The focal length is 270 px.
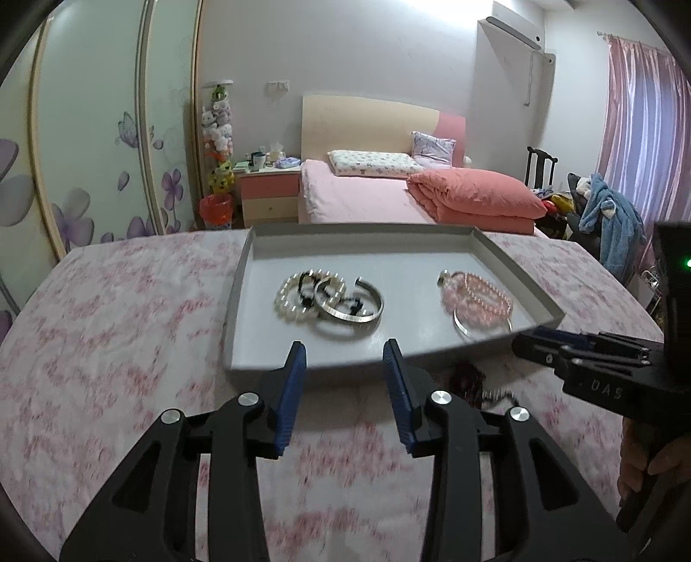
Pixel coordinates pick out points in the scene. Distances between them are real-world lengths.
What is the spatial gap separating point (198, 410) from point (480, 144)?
2.921 meters

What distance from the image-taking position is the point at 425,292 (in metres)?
0.287

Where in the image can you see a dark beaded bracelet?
[473,383]

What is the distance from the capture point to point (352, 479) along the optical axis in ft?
0.431

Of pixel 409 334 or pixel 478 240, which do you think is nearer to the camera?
pixel 409 334

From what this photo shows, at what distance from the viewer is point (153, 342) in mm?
196

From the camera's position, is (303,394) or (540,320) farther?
(540,320)

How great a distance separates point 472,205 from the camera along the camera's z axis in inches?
44.45

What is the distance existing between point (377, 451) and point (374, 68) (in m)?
2.413

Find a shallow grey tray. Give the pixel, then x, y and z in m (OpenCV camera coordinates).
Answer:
(242,298), at (-0.096, 0.017, 0.239)

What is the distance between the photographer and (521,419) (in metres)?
0.060

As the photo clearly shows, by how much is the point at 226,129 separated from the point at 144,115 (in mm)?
795

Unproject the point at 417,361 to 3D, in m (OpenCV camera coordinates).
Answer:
(0.052, 0.057, 0.180)

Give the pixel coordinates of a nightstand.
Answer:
[267, 190]

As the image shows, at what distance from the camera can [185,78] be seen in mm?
1251

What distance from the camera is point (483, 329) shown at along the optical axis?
0.794 feet

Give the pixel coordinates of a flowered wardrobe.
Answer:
[86, 151]

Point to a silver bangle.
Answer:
(461, 327)

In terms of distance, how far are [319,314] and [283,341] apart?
0.042 metres

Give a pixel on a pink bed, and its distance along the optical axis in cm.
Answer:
[367,194], 145.5 cm

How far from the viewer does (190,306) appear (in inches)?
9.45

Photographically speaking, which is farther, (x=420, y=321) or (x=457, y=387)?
(x=420, y=321)

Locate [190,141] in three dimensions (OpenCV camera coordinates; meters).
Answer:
(-1.206, -1.093, 1.624)
